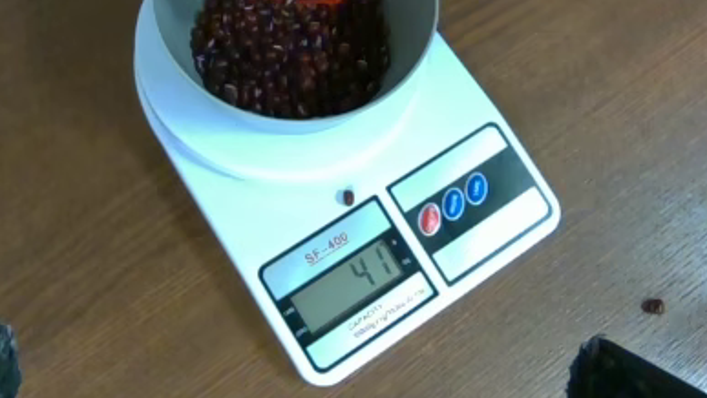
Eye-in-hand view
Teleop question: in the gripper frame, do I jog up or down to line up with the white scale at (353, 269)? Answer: down
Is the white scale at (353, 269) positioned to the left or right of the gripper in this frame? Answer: right
